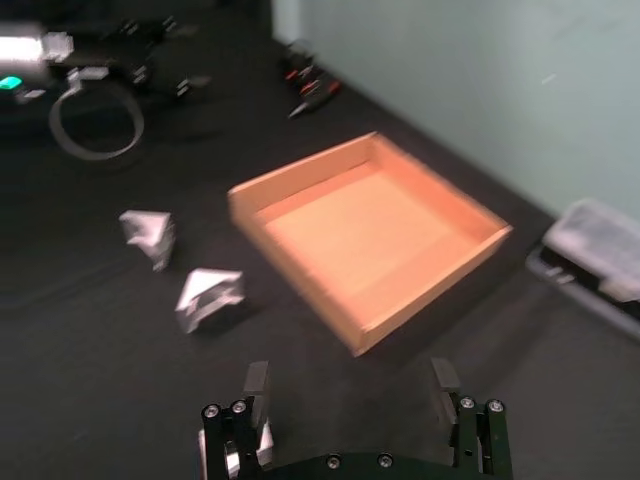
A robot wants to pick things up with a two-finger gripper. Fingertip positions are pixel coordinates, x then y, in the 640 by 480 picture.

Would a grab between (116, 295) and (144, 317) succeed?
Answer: No

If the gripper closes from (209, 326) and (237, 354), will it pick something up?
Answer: No

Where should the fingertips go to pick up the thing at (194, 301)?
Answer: [[184, 279], [222, 324]]

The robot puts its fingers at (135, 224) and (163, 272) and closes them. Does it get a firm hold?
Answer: Yes

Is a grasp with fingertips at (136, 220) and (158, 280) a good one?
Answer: Yes

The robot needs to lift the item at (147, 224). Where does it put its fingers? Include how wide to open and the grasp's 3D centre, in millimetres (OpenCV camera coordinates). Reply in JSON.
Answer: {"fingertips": [[142, 258], [179, 234]], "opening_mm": 42, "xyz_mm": [-151, 5, 374]}

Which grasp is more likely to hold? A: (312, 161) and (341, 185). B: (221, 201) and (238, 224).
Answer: A

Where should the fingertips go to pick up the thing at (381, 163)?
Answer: [[434, 274], [459, 294]]

